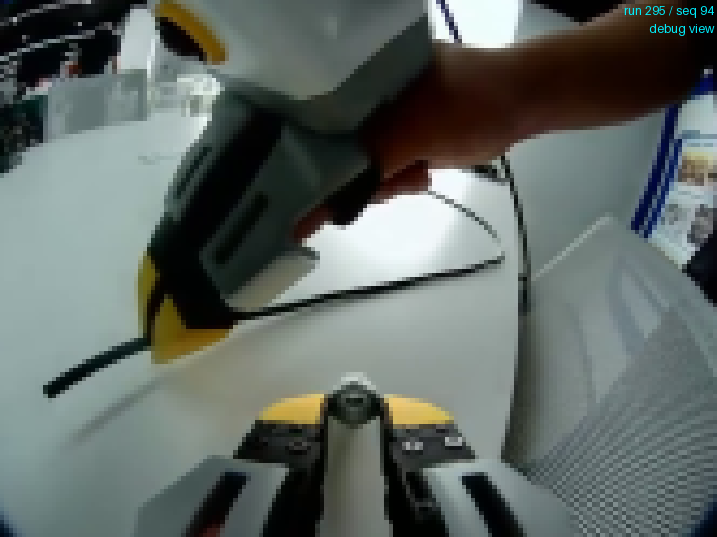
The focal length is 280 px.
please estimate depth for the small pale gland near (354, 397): 118 mm.
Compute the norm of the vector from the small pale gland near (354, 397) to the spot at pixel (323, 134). 108 mm.
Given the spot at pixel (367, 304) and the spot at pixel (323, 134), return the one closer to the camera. The spot at pixel (323, 134).
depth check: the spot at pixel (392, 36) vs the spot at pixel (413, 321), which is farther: The spot at pixel (413, 321).
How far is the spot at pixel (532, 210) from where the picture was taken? 2007 mm.
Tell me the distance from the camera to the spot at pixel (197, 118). 792 mm.
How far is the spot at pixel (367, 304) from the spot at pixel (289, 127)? 162 mm.
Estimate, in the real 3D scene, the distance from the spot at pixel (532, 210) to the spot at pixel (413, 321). 2372 mm.
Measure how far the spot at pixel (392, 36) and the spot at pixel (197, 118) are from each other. 1080 mm.
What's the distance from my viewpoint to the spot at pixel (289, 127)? 70 mm.
